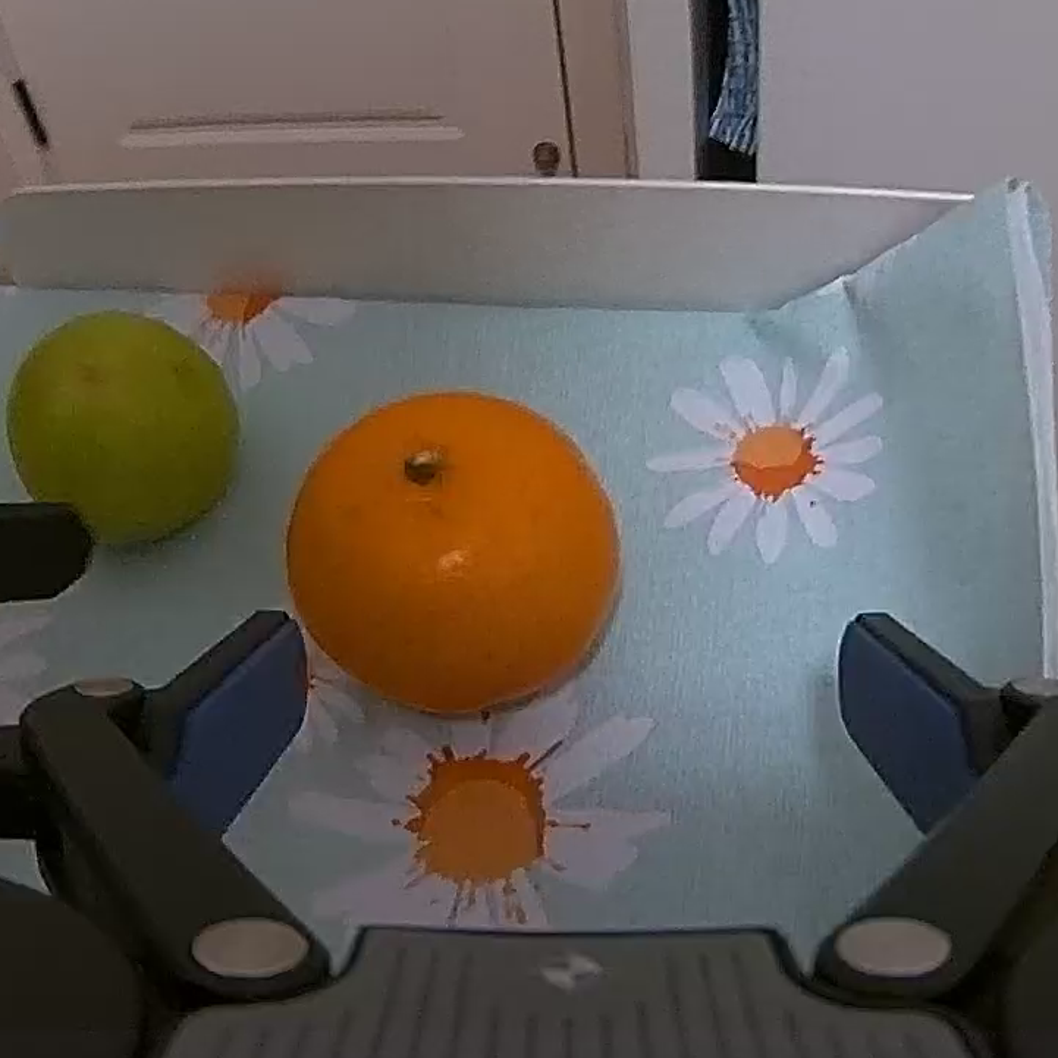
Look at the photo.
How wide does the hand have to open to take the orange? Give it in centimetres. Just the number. 5.9
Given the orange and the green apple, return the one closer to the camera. orange
